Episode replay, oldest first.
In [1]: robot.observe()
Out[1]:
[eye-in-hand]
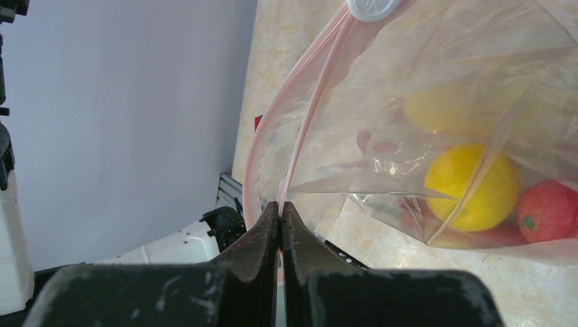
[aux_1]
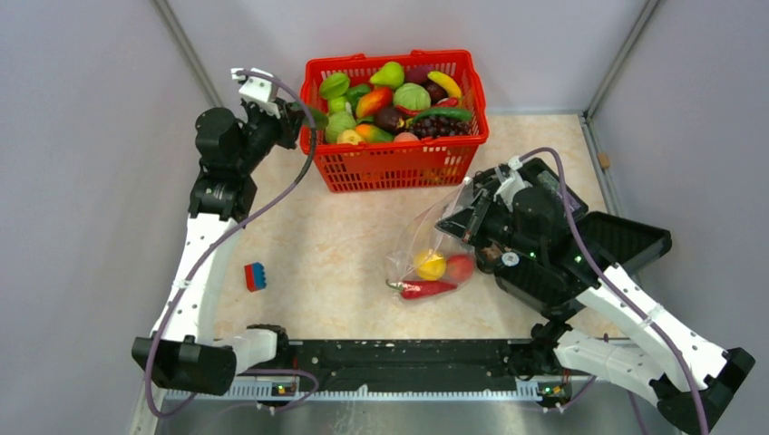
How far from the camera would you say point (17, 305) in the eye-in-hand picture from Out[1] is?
approximately 36.4 centimetres
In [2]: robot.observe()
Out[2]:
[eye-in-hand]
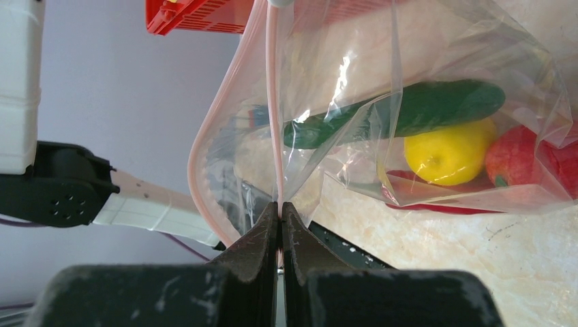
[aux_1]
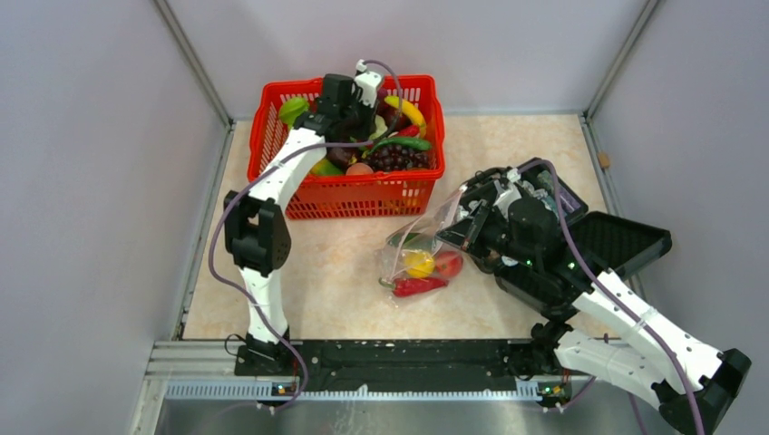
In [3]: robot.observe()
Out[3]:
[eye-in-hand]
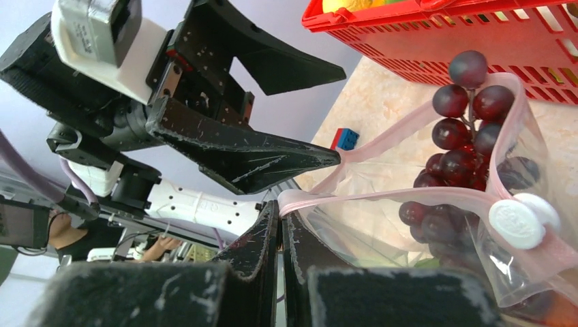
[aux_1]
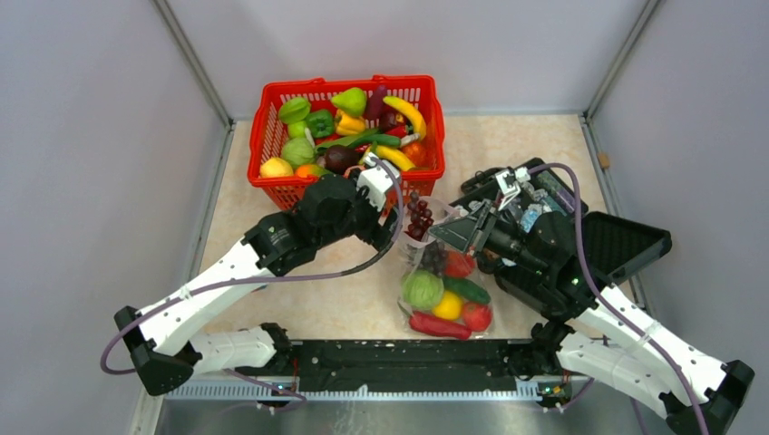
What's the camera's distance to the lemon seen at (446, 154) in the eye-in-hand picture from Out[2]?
approximately 24.6 centimetres
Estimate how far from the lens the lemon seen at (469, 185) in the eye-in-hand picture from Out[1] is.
approximately 26.4 centimetres
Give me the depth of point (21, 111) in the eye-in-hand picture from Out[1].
approximately 57.4 centimetres
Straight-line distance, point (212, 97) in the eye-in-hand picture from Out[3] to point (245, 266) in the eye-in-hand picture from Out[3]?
approximately 17.3 centimetres
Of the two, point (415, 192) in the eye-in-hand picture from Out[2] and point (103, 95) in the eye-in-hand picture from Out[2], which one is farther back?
point (103, 95) in the eye-in-hand picture from Out[2]
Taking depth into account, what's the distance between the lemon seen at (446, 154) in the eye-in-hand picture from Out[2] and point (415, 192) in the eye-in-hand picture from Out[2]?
approximately 4.7 centimetres
